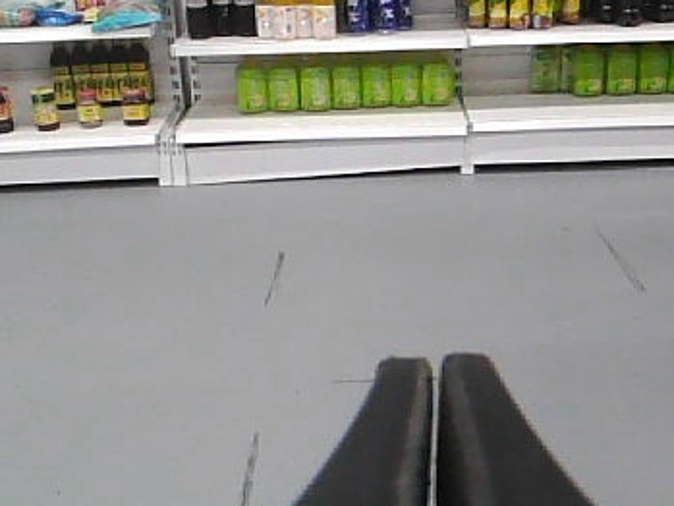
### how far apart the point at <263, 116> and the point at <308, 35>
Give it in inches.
About 12.6 in, straight-line.

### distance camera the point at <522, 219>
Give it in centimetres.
About 255.0 cm.

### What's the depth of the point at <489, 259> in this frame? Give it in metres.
It's about 2.337 m away.

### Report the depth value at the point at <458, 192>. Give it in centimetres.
276.6 cm from the camera.

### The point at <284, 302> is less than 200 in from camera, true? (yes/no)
Yes

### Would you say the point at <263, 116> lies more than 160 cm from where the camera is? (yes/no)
Yes

